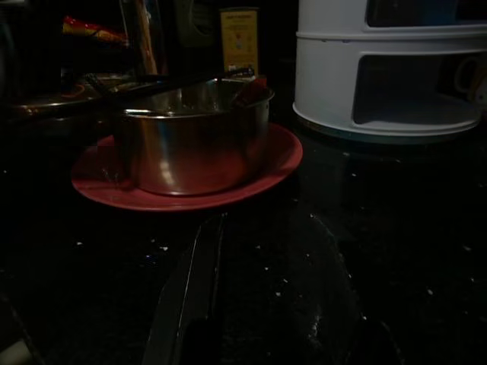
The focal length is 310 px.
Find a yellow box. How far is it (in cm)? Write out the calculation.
Position in the image: (238, 39)
Opposite edges: (221, 41), (257, 41)
Size in pixels = 257 - 221 = 36 px
Real size ≈ 6.8 cm
Distance from the camera = focal length × real size / size in pixels = 310 × 6.8 / 36 = 58.6 cm
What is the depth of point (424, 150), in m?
0.331
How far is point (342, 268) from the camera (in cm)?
7.7
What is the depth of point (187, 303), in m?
0.068
